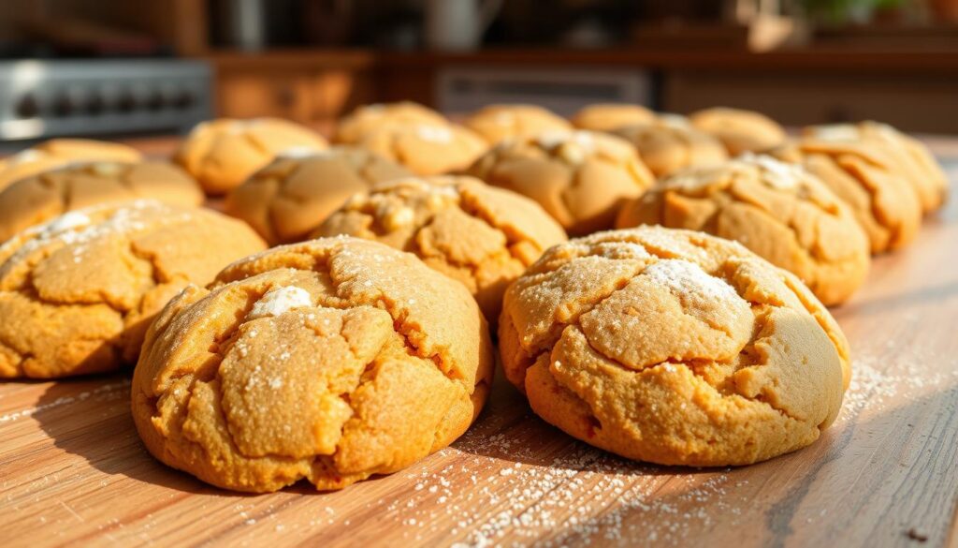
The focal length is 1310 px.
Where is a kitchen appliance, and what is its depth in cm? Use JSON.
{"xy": [542, 86], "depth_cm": 351.9}
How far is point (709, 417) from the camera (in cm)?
106.0
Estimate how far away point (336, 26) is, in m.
4.110
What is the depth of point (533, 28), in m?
4.376
